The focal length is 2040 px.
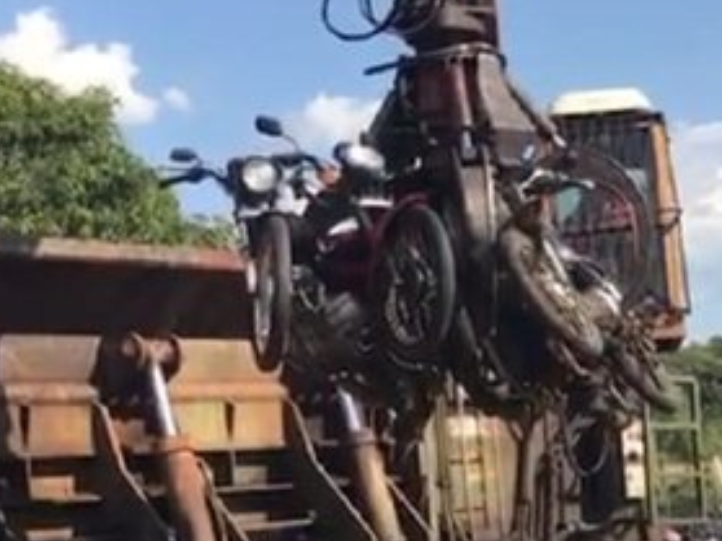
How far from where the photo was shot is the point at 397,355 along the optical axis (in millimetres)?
9221

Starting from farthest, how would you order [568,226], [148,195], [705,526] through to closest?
1. [148,195]
2. [705,526]
3. [568,226]

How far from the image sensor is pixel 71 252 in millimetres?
9172

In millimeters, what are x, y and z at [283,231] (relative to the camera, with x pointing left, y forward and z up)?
(333, 8824, 167)

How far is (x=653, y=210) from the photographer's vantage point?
1344cm

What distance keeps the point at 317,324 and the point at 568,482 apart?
3004mm

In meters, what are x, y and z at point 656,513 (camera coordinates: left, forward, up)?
(-1.82, 12.49, -1.50)

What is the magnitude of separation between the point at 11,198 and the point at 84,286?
499 inches

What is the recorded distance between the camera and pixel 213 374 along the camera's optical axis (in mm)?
9854

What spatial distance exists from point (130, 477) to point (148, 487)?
0.69ft

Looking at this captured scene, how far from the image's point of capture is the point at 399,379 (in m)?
9.41

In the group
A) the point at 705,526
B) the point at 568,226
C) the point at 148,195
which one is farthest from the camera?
the point at 148,195

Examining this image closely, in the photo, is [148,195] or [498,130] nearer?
[498,130]

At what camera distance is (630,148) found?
13.8 meters

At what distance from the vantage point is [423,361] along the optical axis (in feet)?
30.2

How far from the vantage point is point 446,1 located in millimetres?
10471

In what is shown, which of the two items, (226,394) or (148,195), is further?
(148,195)

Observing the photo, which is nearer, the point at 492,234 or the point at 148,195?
the point at 492,234

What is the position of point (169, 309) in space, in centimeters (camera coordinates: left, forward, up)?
(91, 982, -19)

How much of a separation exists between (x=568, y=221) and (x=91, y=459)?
405 centimetres

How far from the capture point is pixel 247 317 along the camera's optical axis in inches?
397

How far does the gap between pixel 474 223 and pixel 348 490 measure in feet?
5.44

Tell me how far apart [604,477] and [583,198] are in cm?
169
